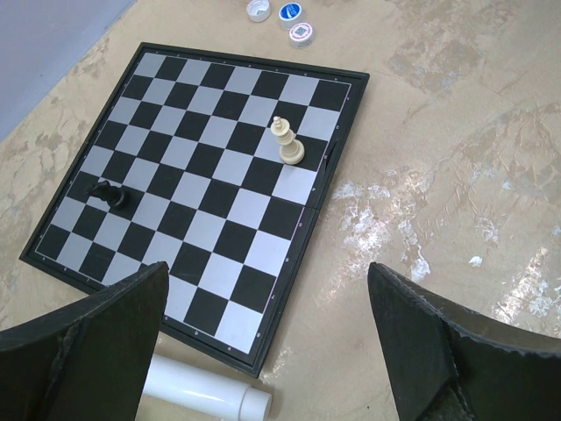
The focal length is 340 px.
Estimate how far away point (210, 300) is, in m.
0.318
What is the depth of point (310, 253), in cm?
33.1
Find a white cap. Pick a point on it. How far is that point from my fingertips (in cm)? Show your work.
Where the fingertips would meet: pixel (267, 269), depth ≈ 14.8 cm
White cap: pixel (302, 34), depth ≈ 40.9 cm
Ahead = object depth − fingertip depth = 40.9 − 14.8 = 26.1 cm
Right of the fingertips ≈ 2.8 cm
Down from the fingertips ≈ -23.9 cm
Straight-line distance = √(ahead² + right² + down²) = √(26.1² + 2.8² + (-23.9)²) = 35.5 cm
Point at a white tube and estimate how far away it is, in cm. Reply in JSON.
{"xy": [197, 389], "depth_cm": 28.7}
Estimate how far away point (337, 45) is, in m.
0.404
